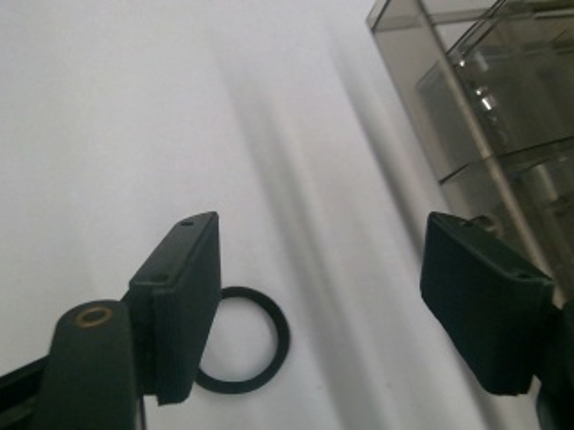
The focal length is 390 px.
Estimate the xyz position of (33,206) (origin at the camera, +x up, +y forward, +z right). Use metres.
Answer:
(0.003, 0.167, -0.109)

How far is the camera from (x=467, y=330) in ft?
0.266

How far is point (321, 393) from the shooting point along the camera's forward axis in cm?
17.6

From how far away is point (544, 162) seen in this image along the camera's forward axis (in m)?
0.187

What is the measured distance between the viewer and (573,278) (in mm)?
183

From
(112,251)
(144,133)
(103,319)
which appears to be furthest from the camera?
(144,133)

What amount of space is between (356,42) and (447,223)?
0.196 metres

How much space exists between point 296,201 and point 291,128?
44mm

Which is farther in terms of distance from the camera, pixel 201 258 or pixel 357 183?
pixel 357 183

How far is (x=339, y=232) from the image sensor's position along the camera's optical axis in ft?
0.673

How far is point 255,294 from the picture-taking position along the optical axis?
0.179m

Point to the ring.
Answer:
[255, 346]

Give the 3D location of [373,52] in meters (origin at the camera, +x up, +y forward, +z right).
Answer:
(0.106, 0.254, 0.057)

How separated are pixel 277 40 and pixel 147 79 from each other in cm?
8.2

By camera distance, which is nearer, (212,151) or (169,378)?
(169,378)

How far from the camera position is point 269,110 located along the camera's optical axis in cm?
21.7

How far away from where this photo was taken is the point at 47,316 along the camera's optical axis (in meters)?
0.156

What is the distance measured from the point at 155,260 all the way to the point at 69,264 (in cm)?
11.0
